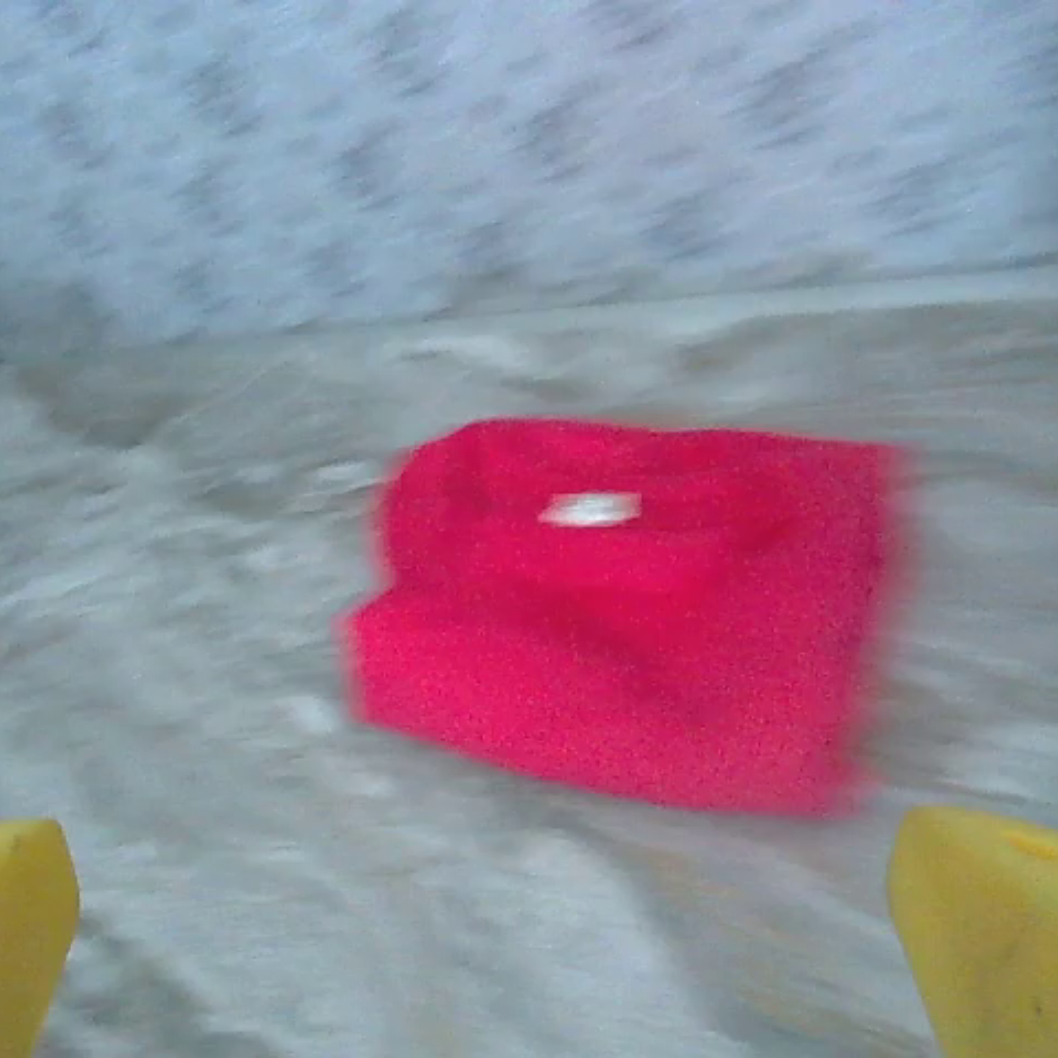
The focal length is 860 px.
> Does the t-shirt @ x=638, y=607 exceed the width that fits between gripper fingers opened to 40 cm? Format: JSON
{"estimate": false}
> what's the camera-frame offset from the small white tag @ x=589, y=510 to the t-shirt @ x=638, y=607 (left/right, up/down, forward/back)? (in cm) Use signs: + is left and up and forward. Format: JSON
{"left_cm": -1.7, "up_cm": -4.2, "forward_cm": -3.0}
